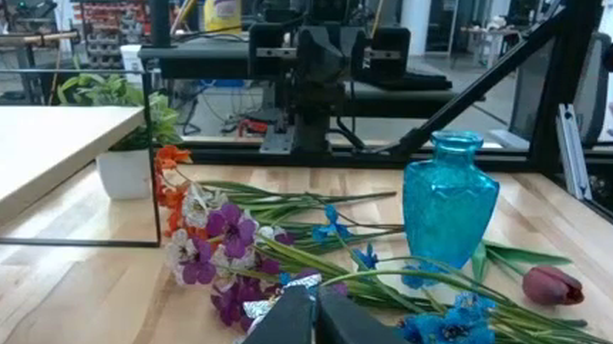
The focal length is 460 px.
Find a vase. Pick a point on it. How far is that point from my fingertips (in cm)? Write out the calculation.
Where the fingertips would meet: pixel (314, 307), depth: about 11.0 cm
Vase: pixel (448, 191), depth: about 41.4 cm
Forward = object depth - fingertip depth = 41.4 - 11.0 = 30.4 cm
Right of the fingertips: about 15.0 cm
Down from the fingertips: about -5.1 cm
Total distance = sqrt(forward^2 + right^2 + down^2) = sqrt(30.4^2 + 15.0^2 + (-5.1)^2) = 34.3 cm
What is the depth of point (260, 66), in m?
0.549
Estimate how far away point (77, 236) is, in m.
0.567
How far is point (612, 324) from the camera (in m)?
0.414
